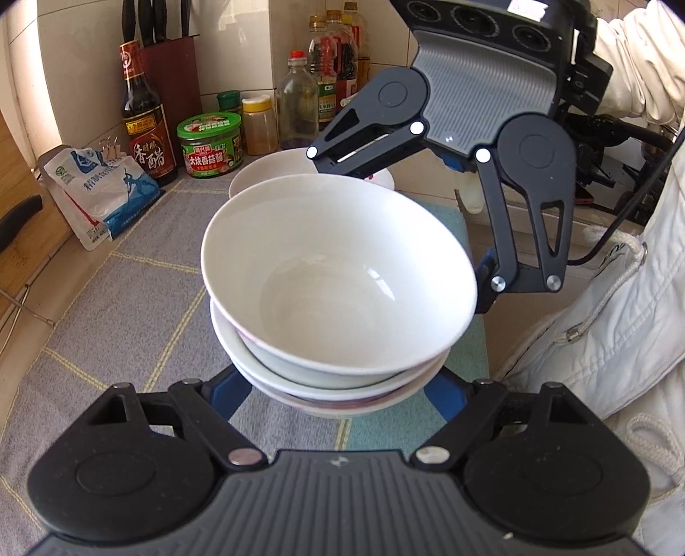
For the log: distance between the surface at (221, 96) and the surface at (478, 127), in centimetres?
47.5 centimeters
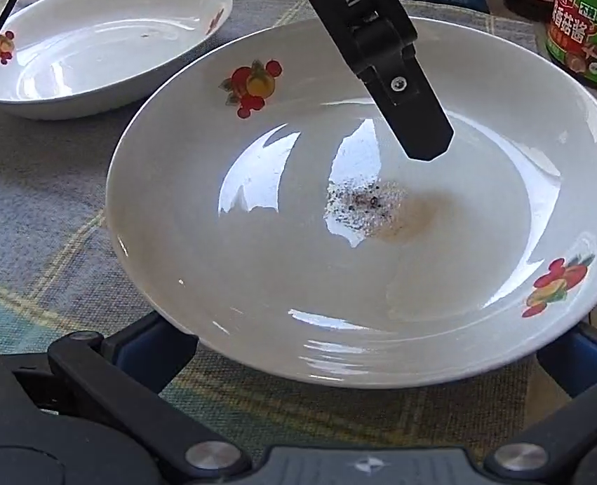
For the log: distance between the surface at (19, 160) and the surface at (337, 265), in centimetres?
19.3 centimeters
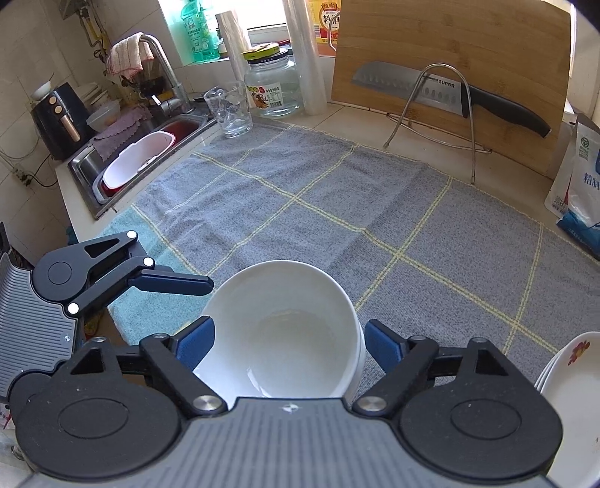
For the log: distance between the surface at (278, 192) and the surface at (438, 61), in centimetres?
29.9 centimeters
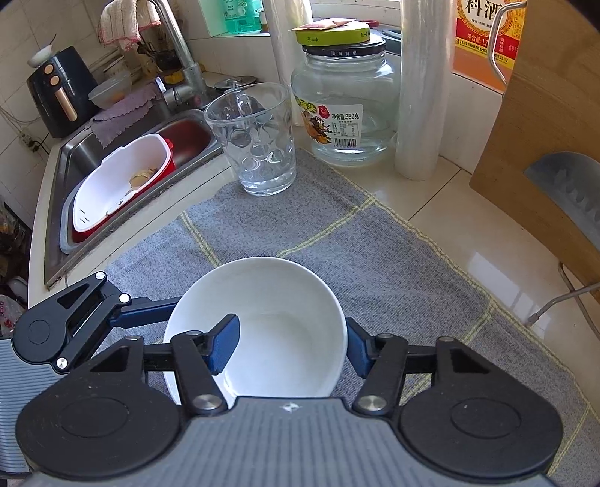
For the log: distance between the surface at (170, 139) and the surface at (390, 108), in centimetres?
36.7 centimeters
